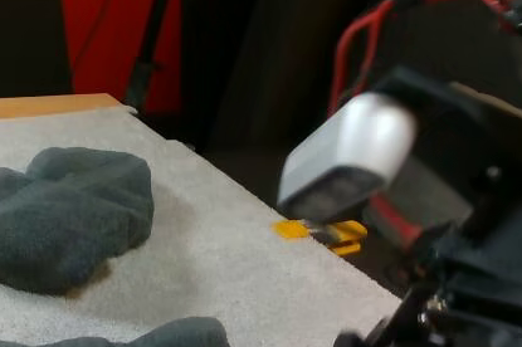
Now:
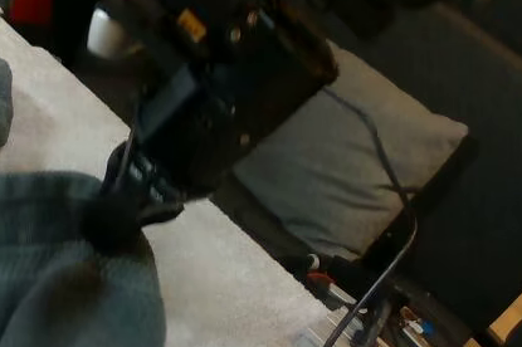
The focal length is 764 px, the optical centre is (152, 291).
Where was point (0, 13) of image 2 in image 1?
[135, 113]
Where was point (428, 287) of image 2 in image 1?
out of view
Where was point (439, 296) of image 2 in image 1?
out of view
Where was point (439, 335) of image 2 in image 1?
out of view
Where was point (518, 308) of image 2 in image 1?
out of view
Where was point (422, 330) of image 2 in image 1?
out of view
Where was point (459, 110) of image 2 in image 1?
out of view
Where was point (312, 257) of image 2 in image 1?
hidden
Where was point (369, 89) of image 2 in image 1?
hidden
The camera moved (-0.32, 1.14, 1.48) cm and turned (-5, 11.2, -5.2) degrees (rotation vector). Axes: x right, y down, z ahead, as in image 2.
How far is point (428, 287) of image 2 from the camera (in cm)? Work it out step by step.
Same point in image 1: out of view, so can't triangulate
Depth ≈ 127.8 cm
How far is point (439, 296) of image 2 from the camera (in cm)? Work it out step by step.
Same point in image 1: out of view, so can't triangulate
Depth ≈ 126.9 cm
